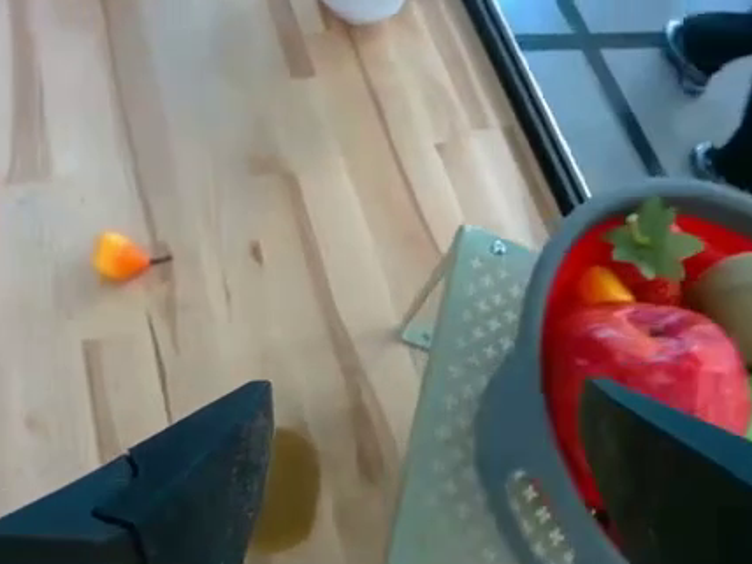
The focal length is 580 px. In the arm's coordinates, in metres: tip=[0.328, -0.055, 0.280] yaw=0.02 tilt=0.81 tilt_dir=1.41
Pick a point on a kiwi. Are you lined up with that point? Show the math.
Kiwi: at (287, 487)
Where the gripper would land, going straight down: (316, 526)
Gap right in the picture: about -0.021 m
Gap up in the picture: about 0.019 m
Picture right, in the arm's axes = (cos(yaw), sin(yaw)) = (cos(0.02), sin(0.02)) = (1.000, 0.020)
Picture up, in the arm's axes = (-sin(yaw), cos(yaw)) = (-0.020, 1.000)
Move = gap right * picture right + gap up * picture up = -0.021 * (1.000, 0.020) + 0.019 * (-0.020, 1.000) = (-0.021, 0.019) m
Goal = tip + move = (0.328, -0.055) + (-0.021, 0.019) = (0.307, -0.036) m
Length of the move = sqrt((-0.021)^2 + 0.019^2) = 0.028 m
Lined up (within 0.02 m)? 0.028 >= 0.02, so no
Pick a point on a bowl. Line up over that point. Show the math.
Bowl: at (705, 352)
Where the gripper would land, going straight down: (316, 526)
Gap right in the picture: about 0.108 m
Gap up in the picture: about 0.039 m
Picture right, in the arm's axes = (cos(yaw), sin(yaw)) = (cos(0.02), sin(0.02)) = (1.000, 0.020)
Picture up, in the arm's axes = (-sin(yaw), cos(yaw)) = (-0.020, 1.000)
Move = gap right * picture right + gap up * picture up = 0.108 * (1.000, 0.020) + 0.039 * (-0.020, 1.000) = (0.107, 0.041) m
Goal = tip + move = (0.328, -0.055) + (0.107, 0.041) = (0.435, -0.014) m
Length of the move = sqrt(0.107^2 + 0.041^2) = 0.115 m
Already lined up (within 0.02 m)? 0.115 >= 0.02, so no
